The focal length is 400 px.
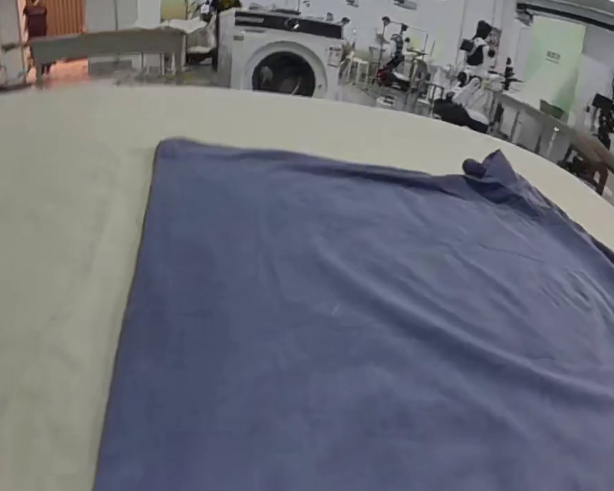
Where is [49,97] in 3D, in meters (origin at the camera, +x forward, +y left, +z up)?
(0.758, 0.552, 0.383)

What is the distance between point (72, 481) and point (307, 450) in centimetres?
10.5

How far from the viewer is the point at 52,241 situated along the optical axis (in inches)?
9.97

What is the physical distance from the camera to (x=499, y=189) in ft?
1.774

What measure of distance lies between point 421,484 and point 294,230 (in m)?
0.216

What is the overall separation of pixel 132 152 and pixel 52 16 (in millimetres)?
7110

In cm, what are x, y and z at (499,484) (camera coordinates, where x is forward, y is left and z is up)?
(17.6, -11.3, -11.3)

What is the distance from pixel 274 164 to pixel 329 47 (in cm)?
189.6

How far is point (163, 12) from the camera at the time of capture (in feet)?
20.502

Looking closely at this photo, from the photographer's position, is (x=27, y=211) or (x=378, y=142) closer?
(x=27, y=211)

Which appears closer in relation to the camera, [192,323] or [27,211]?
[192,323]

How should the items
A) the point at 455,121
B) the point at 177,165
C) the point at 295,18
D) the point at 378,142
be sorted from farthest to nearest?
1. the point at 455,121
2. the point at 295,18
3. the point at 378,142
4. the point at 177,165

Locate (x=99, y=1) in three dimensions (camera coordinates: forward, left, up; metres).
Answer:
(5.156, 2.818, 4.183)

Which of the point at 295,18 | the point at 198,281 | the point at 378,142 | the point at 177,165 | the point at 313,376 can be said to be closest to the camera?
the point at 313,376

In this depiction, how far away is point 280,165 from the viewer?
453mm

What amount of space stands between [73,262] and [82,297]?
0.132ft

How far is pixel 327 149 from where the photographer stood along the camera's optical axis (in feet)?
1.855

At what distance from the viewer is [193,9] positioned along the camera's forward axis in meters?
6.385

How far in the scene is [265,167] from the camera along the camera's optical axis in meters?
0.441

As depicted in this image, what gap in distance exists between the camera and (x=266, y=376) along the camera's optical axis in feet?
0.637

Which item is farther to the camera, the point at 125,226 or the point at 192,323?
the point at 125,226

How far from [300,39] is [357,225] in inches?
76.49

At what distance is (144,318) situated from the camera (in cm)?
20.6
